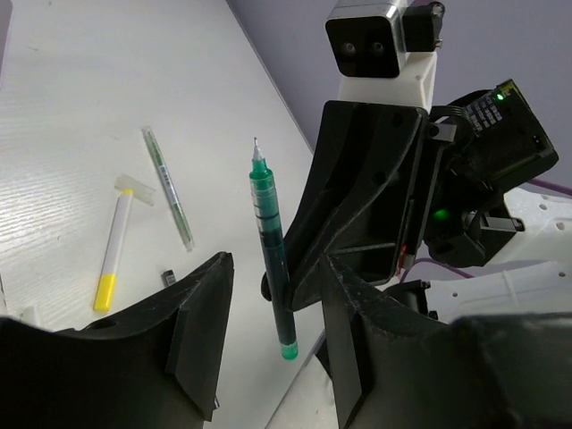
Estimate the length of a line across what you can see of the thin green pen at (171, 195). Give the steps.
Actual size ≈ 15.6 cm
Edge pixels: (145, 126), (191, 249)
Apparent size = √((191 − 145)² + (249 − 126)²) = 131 px
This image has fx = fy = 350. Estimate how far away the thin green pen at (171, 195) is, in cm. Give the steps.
Depth = focal length × actual size ÷ apparent size = 350 × 15.6 ÷ 131 = 41.7 cm
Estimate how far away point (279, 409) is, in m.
0.397
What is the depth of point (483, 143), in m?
0.231
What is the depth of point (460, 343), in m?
0.034
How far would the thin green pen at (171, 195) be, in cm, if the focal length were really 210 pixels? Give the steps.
Depth = focal length × actual size ÷ apparent size = 210 × 15.6 ÷ 131 = 25.0 cm
